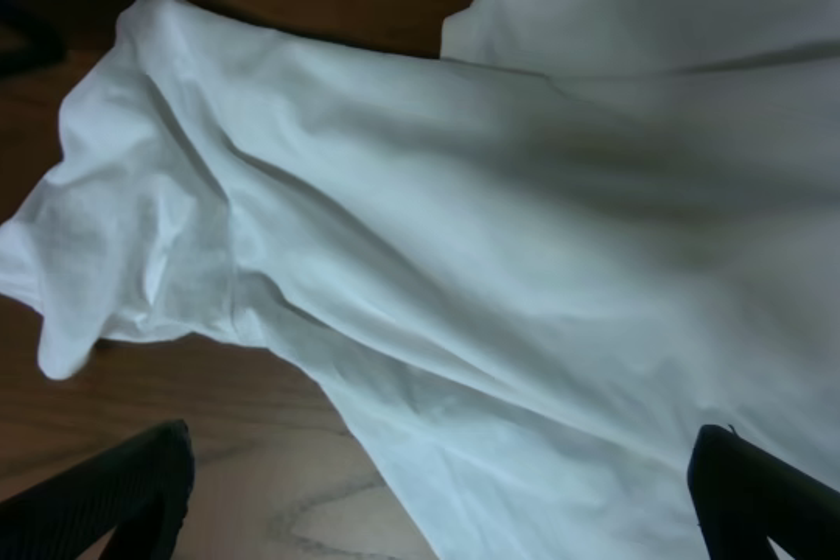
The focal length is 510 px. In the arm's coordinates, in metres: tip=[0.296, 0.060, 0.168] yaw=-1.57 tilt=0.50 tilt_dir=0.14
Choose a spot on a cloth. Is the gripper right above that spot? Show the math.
Cloth: pixel (567, 265)
Spot straight below the gripper: (466, 364)
Offset right in the image ≈ 0.051 m
Offset up in the image ≈ 0.053 m
Image right, in the arm's axes = (cos(yaw), sin(yaw)) = (cos(-1.57), sin(-1.57)) = (0.001, -1.000)
Image up, in the arm's axes = (-sin(yaw), cos(yaw)) = (1.000, 0.001)
Move = offset right × image right + offset up × image up = 0.051 × (0.001, -1.000) + 0.053 × (1.000, 0.001) = (0.053, -0.051) m
New position = tip + move = (0.296, 0.060) + (0.053, -0.051) = (0.349, 0.009) m
Distance to move = √(0.053² + (-0.051)²) = 0.074 m
Lined up (within 0.02 m)? 0.074 ≥ 0.02, so no
